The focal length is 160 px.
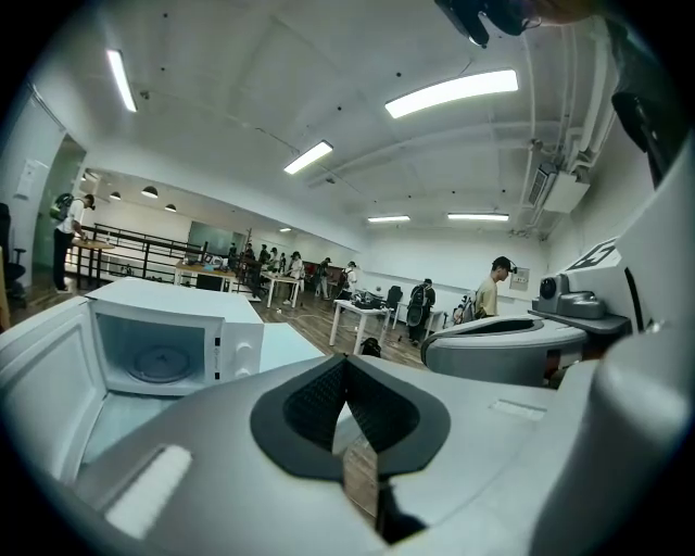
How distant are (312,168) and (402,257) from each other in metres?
3.654

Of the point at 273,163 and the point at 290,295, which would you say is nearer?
the point at 273,163

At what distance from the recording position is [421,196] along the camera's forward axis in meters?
3.470

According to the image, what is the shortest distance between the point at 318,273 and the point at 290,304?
170.0 centimetres

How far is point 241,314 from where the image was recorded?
1.243ft

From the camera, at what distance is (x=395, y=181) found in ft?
10.703

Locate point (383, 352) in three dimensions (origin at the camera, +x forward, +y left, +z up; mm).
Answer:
(2676, -643, -1353)

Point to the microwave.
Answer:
[163,348]

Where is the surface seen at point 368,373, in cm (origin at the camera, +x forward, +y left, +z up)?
(7.8, -1.1, -5.1)

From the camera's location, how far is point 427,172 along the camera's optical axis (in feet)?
8.754

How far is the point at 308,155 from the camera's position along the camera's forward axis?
2.072 metres

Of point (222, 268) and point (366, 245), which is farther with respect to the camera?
point (366, 245)

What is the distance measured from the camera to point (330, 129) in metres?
2.230

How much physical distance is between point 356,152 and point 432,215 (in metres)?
2.724

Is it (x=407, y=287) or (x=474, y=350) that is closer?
(x=474, y=350)

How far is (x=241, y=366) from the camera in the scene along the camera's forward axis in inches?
13.18

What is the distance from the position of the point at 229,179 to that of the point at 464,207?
539.3 centimetres

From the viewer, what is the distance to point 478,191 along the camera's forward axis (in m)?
2.616
